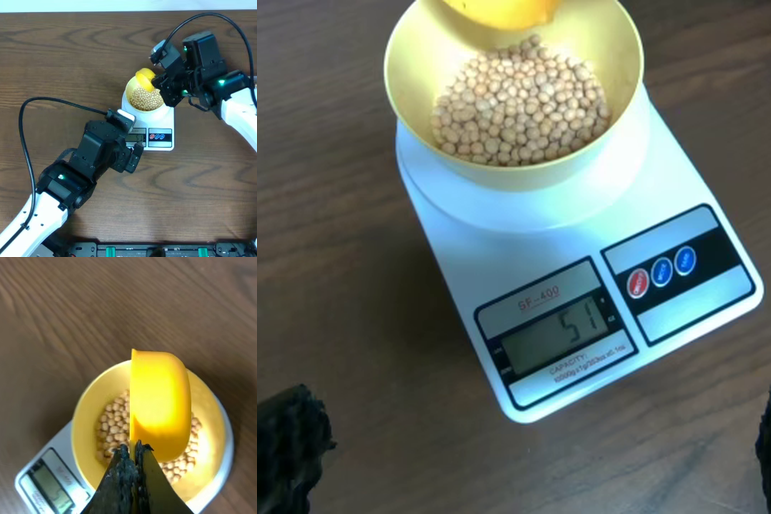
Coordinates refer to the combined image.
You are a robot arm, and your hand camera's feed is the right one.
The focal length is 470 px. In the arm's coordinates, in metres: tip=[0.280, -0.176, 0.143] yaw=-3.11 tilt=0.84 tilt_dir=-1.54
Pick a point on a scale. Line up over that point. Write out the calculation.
Scale: pixel (579, 286)
Going straight down, the gripper lands at: (543, 436)
Gap right in the picture ≈ 0.017 m
Gap up in the picture ≈ 0.072 m
Picture right, in the arm's axes = (cos(yaw), sin(yaw)) = (cos(-3.11), sin(-3.11)) = (-1.000, -0.032)
Picture up, in the arm's axes = (-sin(yaw), cos(yaw)) = (0.032, -1.000)
Move = gap right × picture right + gap up × picture up = 0.017 × (-1.000, -0.032) + 0.072 × (0.032, -1.000) = (-0.015, -0.073) m
Target = tip + move = (0.280, -0.176) + (-0.015, -0.073) = (0.265, -0.249) m
Length of the move = √((-0.015)² + (-0.073)²) = 0.075 m
Lined up to begin with (within 0.02 m)? 0.075 ≥ 0.02, so no
